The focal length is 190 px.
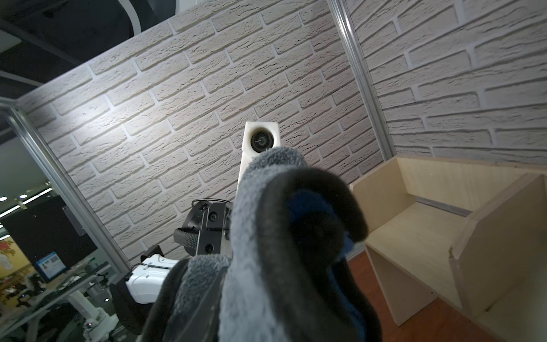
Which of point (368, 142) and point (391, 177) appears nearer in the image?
point (391, 177)

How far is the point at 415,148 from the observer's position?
2.197ft

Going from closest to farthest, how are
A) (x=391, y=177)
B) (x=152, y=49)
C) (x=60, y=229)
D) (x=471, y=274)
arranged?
(x=471, y=274)
(x=391, y=177)
(x=152, y=49)
(x=60, y=229)

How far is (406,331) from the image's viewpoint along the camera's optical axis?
1.494 ft

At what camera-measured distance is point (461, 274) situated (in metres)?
0.22

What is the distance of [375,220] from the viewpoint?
0.43m

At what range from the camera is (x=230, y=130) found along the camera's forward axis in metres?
0.67

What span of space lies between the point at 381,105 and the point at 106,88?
94.0 cm

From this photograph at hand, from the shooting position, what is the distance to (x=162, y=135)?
0.64 m

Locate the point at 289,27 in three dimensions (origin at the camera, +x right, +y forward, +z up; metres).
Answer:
(0.080, 0.655, 0.450)

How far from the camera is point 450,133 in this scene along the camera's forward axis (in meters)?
0.54

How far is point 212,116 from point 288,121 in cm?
26.9

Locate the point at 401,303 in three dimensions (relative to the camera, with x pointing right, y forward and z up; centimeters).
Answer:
(33.2, 46.9, -30.7)

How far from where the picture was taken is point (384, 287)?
46.6 cm

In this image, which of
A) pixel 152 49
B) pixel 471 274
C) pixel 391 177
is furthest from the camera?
pixel 152 49

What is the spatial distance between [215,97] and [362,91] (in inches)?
21.12

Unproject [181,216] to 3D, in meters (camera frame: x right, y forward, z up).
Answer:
(-0.303, 0.689, -0.157)

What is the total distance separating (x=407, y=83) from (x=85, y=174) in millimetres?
1058

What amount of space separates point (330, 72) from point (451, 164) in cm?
50.5

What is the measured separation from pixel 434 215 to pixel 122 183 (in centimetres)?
86.4

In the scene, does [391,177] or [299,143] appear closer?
[391,177]

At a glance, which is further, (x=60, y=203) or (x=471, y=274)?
(x=60, y=203)

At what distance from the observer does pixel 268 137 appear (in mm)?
214
